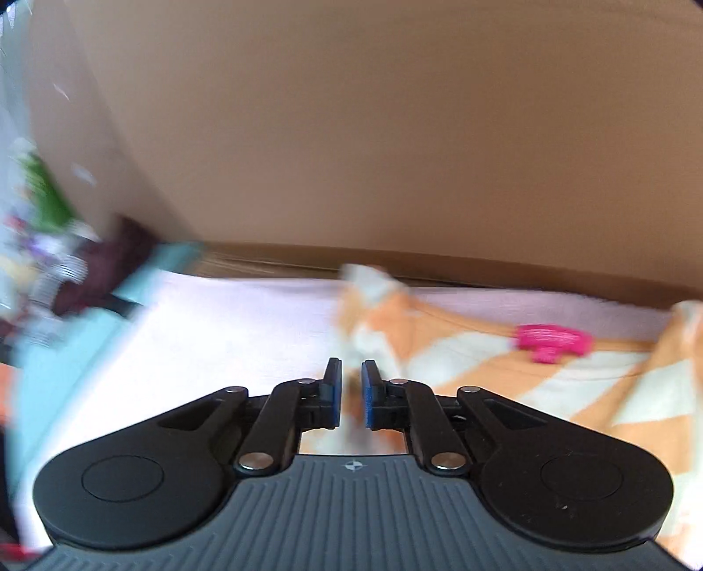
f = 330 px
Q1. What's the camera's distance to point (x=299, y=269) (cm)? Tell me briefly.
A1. I'd estimate 30.1 centimetres.

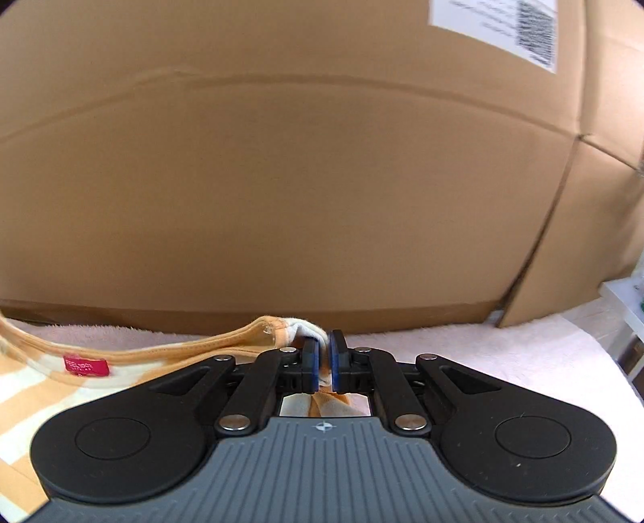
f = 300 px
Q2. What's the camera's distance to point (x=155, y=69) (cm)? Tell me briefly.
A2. I'd estimate 9.0 centimetres.

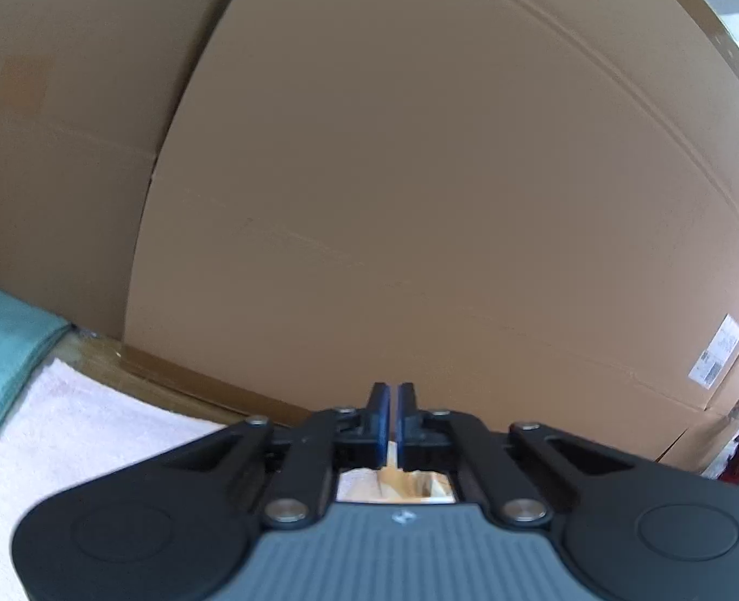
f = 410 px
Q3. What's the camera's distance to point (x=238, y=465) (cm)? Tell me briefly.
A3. I'd estimate 7.4 centimetres.

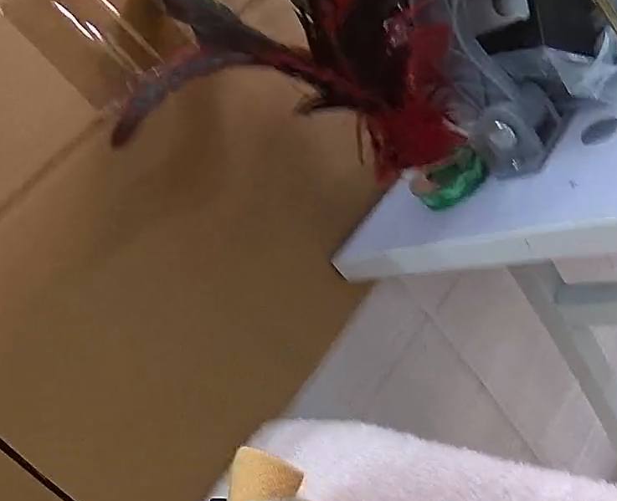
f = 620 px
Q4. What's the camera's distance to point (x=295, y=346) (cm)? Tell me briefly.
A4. I'd estimate 35.0 centimetres.

